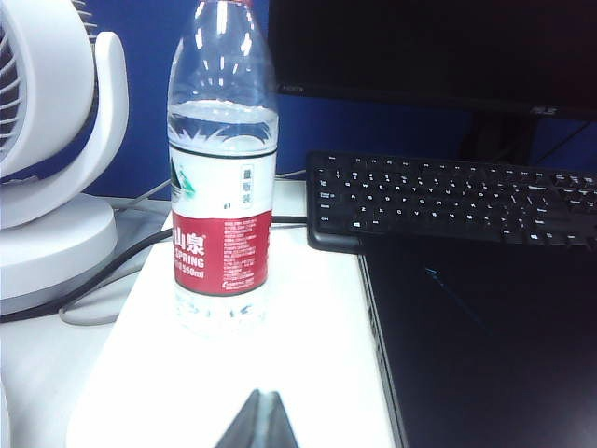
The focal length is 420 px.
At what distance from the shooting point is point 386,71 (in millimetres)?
444

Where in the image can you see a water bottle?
[222,168]

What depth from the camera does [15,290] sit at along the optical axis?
343 millimetres

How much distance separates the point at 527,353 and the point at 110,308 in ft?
1.096

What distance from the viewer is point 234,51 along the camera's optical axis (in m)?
0.217

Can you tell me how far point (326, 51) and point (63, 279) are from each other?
0.326 metres

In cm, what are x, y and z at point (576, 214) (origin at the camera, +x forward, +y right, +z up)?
(46.2, 29.3, 1.2)

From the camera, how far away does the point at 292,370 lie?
261 millimetres

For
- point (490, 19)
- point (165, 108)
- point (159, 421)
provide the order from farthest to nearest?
point (165, 108) > point (490, 19) > point (159, 421)

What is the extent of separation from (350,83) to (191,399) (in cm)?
34.3

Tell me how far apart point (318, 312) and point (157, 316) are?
0.114 meters

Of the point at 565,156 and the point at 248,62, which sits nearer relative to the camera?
the point at 248,62

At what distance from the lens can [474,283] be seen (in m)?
0.337

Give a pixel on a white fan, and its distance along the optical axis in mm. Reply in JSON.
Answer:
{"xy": [58, 84], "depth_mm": 303}

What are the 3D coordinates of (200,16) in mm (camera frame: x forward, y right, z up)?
(215, -54, 106)

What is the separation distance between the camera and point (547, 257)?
390 mm

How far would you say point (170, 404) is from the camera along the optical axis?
230 millimetres

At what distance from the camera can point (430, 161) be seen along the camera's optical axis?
505 mm

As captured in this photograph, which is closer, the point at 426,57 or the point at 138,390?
the point at 138,390
